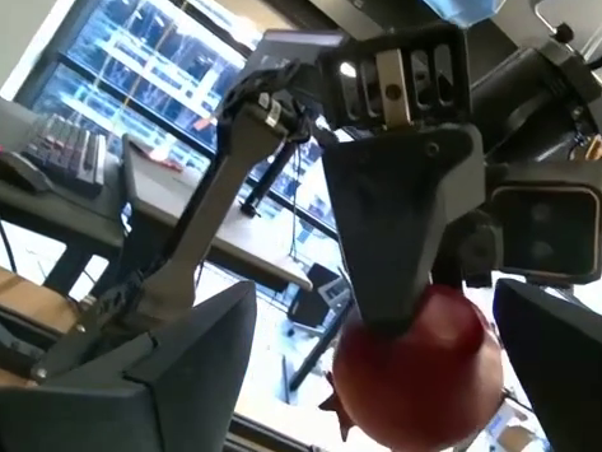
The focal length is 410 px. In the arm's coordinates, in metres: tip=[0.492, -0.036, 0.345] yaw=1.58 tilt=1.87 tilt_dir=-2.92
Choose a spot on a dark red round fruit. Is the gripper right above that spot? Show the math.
Dark red round fruit: pixel (416, 381)
Spot straight below the gripper: (379, 298)
Offset right in the image: about 0.018 m
Offset up in the image: about -0.006 m
Image right, in the arm's axes = (cos(yaw), sin(yaw)) = (cos(1.58), sin(1.58)) = (-0.009, 1.000)
Image up, in the arm's axes = (-sin(yaw), cos(yaw)) = (-1.000, -0.009)
Move = offset right * image right + offset up * image up = 0.018 * (-0.009, 1.000) + (-0.006) * (-1.000, -0.009) = (0.006, 0.018) m
New position = tip + move = (0.492, -0.036) + (0.006, 0.018) = (0.498, -0.018) m
Length of the move = sqrt(0.006^2 + 0.018^2) = 0.019 m
Lined up (within 0.02 m)? 0.019 < 0.02, so yes
